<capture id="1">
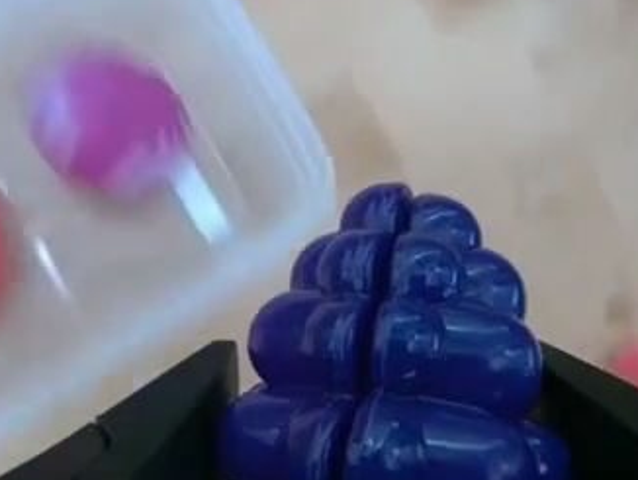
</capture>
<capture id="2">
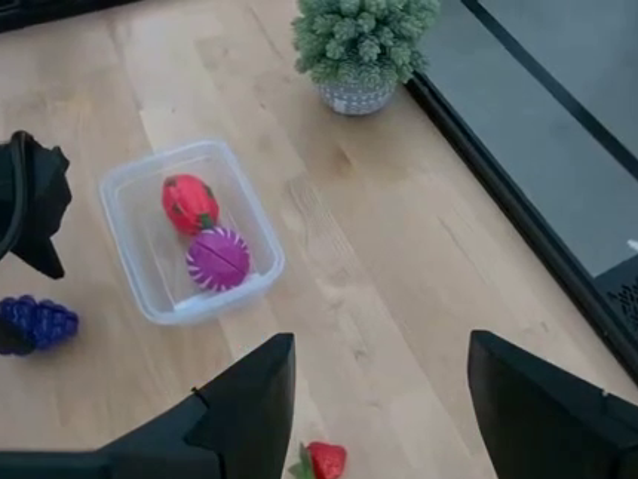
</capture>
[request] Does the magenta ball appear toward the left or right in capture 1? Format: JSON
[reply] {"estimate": "left"}
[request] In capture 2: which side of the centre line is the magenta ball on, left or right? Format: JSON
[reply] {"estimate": "left"}
